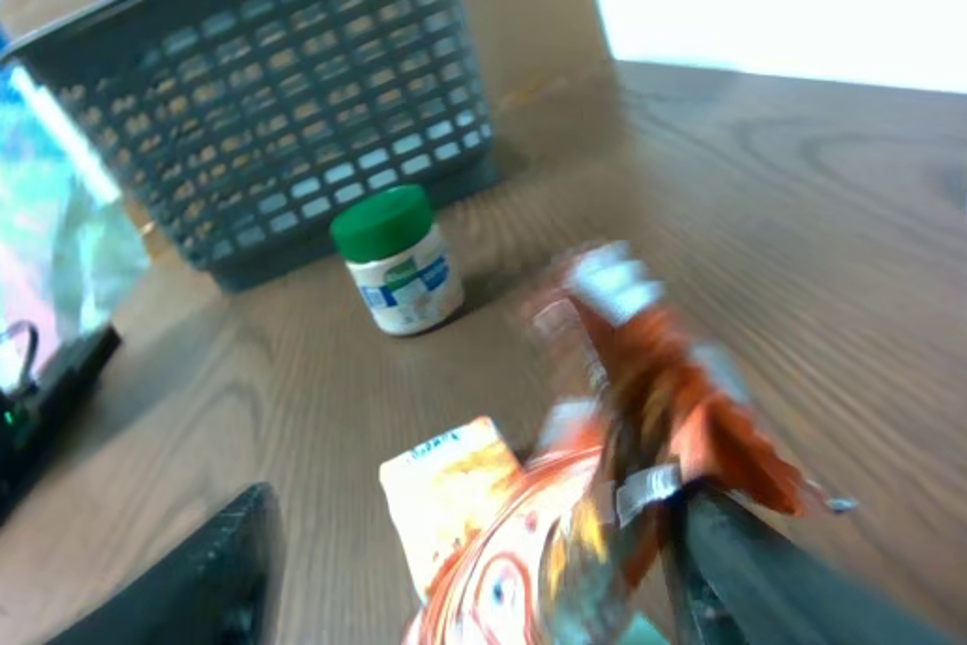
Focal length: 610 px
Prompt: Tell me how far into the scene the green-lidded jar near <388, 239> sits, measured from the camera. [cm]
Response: 37

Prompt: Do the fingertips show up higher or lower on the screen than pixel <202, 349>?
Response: lower

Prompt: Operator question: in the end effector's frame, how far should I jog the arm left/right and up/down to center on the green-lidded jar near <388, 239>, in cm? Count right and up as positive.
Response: (-4, -5)

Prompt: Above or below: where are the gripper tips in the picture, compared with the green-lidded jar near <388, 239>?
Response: below

